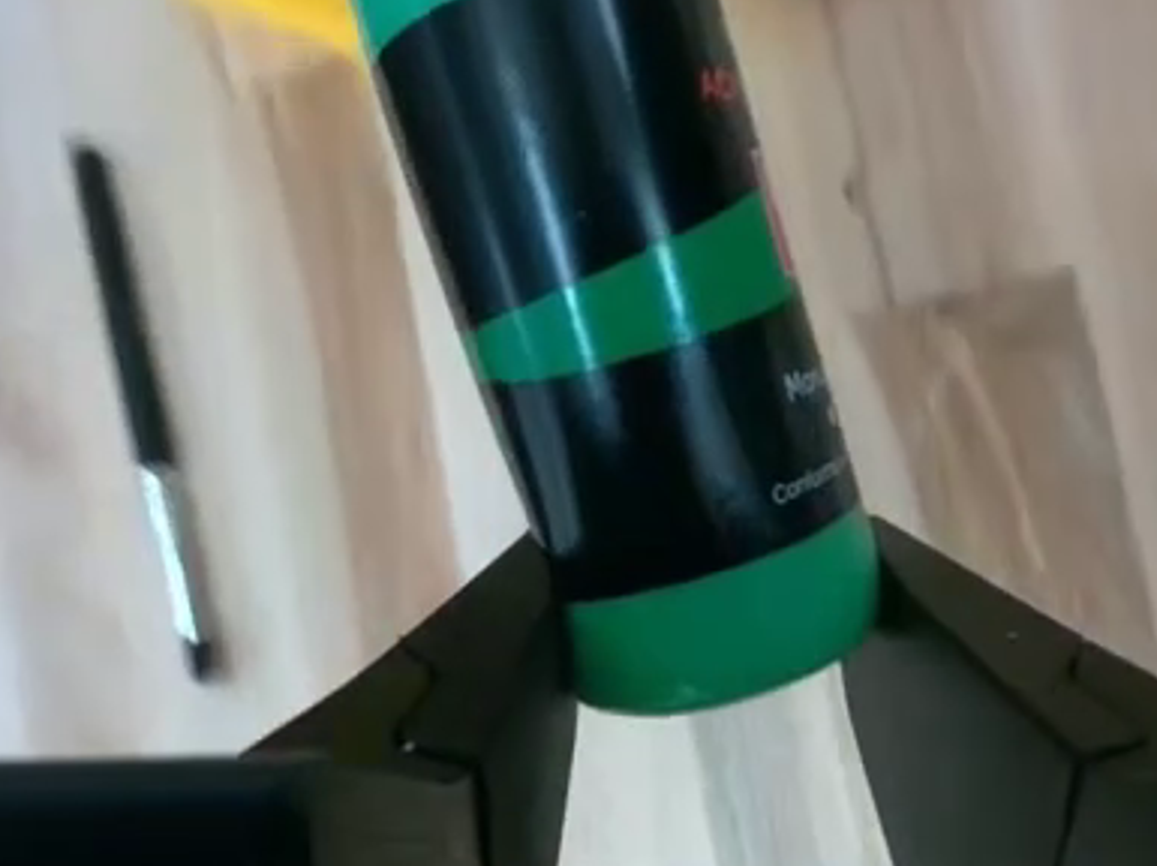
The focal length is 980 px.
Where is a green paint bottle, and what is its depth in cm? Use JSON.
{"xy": [608, 242], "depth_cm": 8.1}
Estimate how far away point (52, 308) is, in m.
0.24
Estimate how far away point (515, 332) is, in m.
0.09
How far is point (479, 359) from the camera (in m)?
0.09
